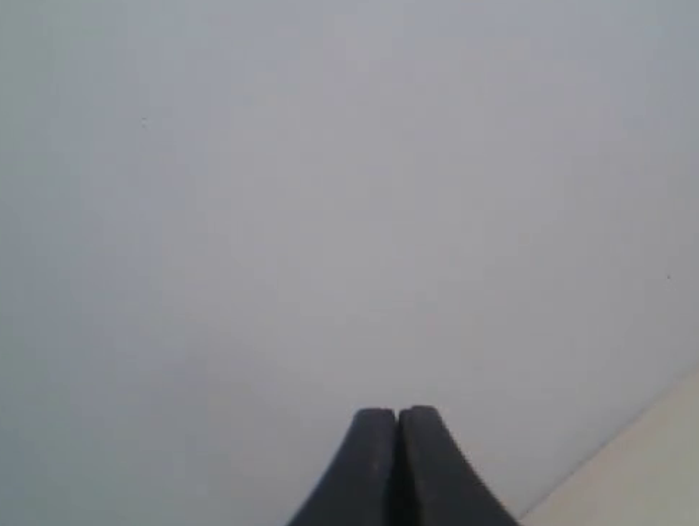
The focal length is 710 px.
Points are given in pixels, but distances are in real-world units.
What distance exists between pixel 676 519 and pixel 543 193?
0.28 metres

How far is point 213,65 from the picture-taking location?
56.4cm

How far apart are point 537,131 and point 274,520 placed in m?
0.45

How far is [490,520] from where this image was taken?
8.1 cm

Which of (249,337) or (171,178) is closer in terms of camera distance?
(171,178)

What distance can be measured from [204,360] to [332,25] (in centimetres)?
32.2

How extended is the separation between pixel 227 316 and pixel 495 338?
0.817 feet

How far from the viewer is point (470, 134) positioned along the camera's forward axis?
60.4 centimetres

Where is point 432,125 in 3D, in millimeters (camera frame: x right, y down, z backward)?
(72, -118, -605)

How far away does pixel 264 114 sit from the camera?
0.59m

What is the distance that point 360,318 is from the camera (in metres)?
0.65

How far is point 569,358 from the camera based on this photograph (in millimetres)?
647

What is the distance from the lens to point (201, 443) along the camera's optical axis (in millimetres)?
690

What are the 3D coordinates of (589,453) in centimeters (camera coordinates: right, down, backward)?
(22.9, 18.1, -66.6)

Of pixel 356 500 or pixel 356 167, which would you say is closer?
pixel 356 500

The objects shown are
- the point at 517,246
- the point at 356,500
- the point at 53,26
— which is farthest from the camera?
the point at 517,246

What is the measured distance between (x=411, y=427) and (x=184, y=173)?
1.667 feet

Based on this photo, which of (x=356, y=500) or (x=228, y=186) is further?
(x=228, y=186)

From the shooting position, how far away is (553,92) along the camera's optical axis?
58.9 centimetres

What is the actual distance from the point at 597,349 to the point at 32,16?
1.781ft

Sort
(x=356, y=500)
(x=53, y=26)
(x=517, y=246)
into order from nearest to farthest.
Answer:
1. (x=356, y=500)
2. (x=53, y=26)
3. (x=517, y=246)

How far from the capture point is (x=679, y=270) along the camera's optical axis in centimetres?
61.7

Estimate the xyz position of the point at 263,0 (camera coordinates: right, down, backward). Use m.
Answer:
(-0.066, -0.201, -0.551)
